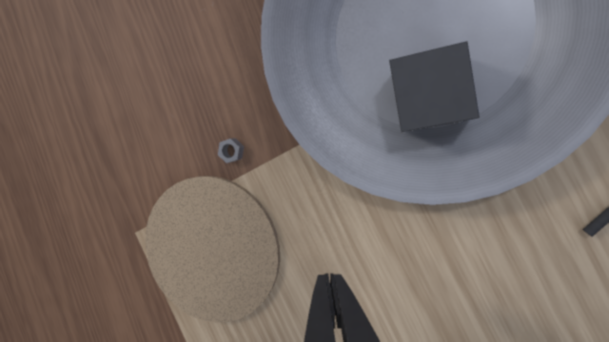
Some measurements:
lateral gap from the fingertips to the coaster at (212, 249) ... 65 millimetres to the left
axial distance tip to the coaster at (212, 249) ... 84 millimetres
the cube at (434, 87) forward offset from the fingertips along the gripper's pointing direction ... 24 millimetres
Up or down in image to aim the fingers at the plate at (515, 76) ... up
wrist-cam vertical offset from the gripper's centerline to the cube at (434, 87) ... 73 millimetres up
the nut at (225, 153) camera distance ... 228 millimetres
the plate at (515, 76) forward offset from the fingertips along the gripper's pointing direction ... 45 millimetres
